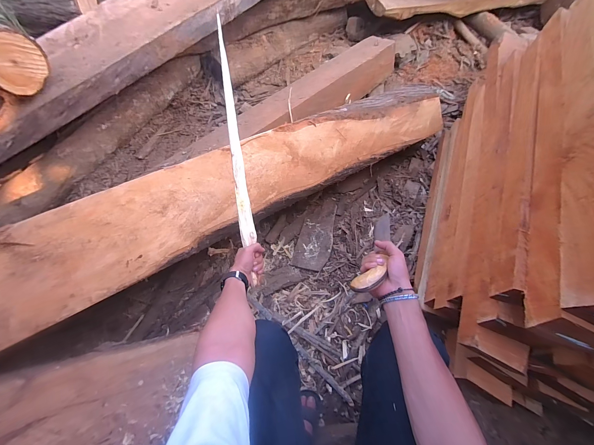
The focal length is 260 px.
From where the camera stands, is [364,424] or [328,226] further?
[328,226]

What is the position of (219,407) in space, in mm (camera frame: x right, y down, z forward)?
(-86, 206, 288)

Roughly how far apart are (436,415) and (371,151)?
926mm

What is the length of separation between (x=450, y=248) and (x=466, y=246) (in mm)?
81

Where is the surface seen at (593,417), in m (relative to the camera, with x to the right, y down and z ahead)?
(0.763, 0.503, 0.667)

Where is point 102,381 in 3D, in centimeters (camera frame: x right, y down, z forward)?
(-51.0, 41.9, 68.0)

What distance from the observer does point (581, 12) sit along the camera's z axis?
0.75 metres

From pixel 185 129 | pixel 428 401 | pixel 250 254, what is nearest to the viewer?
pixel 428 401

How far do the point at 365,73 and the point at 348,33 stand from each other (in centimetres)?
59.5

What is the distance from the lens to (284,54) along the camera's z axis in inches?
64.23

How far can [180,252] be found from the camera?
2.671ft

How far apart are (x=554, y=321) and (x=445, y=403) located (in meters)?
0.20

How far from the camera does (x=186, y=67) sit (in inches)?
56.24

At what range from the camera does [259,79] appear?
5.183 feet

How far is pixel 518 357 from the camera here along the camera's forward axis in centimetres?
53.4

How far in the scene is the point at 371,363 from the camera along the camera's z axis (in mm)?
501

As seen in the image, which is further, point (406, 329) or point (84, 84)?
point (84, 84)

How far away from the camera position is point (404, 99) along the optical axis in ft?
3.76

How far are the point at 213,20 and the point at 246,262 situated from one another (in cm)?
104.9

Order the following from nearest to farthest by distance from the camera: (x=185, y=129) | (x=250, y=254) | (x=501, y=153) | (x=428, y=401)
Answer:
(x=428, y=401) < (x=250, y=254) < (x=501, y=153) < (x=185, y=129)

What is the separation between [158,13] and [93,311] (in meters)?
1.20

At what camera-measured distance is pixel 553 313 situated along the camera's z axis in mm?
389

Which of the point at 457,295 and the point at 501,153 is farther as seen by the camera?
the point at 501,153
